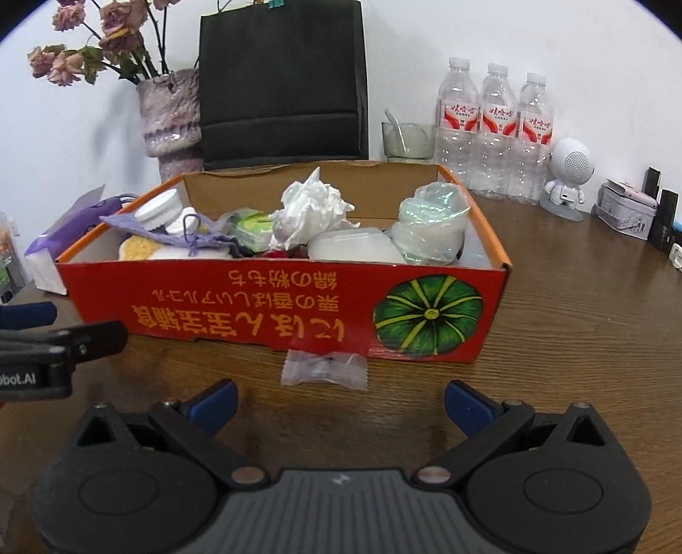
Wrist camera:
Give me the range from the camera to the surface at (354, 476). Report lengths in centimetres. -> about 6 centimetres
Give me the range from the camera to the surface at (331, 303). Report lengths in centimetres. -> about 17 centimetres
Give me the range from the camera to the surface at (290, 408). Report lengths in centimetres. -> about 17 centimetres
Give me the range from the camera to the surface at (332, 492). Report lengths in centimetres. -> about 5 centimetres
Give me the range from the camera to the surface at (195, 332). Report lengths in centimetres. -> about 20 centimetres
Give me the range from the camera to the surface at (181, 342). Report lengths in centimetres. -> about 21 centimetres
